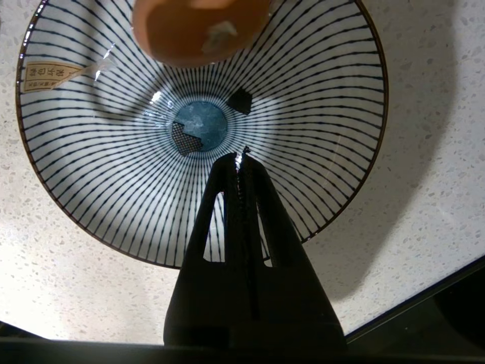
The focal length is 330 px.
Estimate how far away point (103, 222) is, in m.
0.20
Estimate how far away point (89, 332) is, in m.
0.30
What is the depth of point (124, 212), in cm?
20.6
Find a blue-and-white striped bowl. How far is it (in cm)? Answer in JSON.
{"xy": [93, 167], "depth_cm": 19.1}
